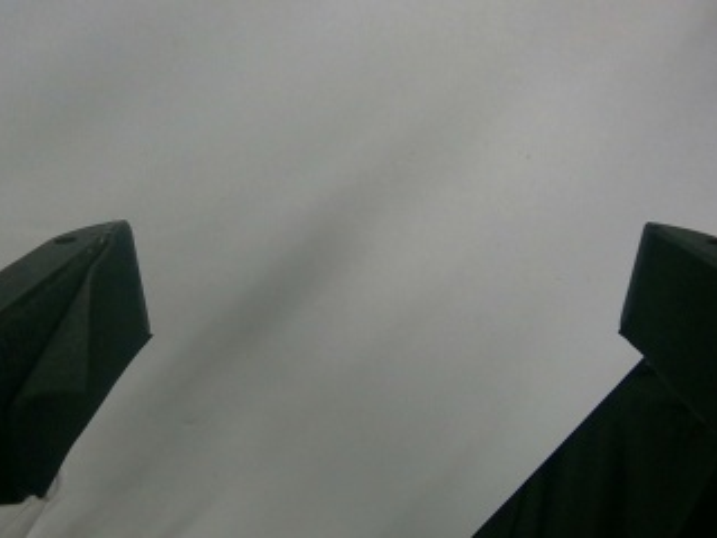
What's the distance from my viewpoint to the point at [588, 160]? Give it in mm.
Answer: 187mm
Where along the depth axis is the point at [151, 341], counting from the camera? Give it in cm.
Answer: 15.3cm
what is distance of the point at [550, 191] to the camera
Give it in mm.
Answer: 184mm
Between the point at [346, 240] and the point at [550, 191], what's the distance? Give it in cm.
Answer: 8.2cm
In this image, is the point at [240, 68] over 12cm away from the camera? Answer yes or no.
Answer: yes
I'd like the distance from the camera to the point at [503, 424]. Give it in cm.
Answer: 19.0cm
